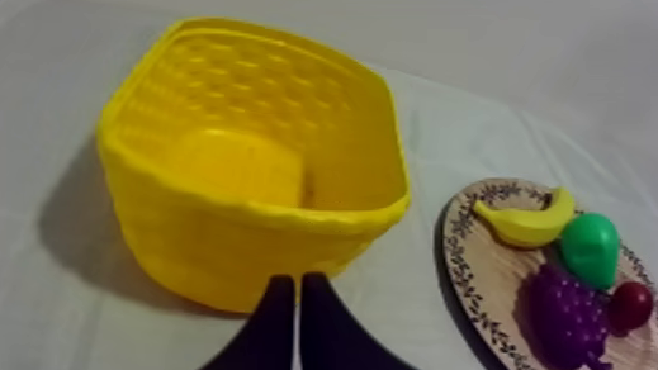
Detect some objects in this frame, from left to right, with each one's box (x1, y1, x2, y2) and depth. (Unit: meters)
- yellow plastic basket: [98, 19, 410, 312], 0.452 m
- yellow toy banana: [474, 188, 574, 248], 0.447 m
- green toy fruit: [560, 213, 620, 290], 0.422 m
- red toy fruit: [607, 281, 654, 332], 0.386 m

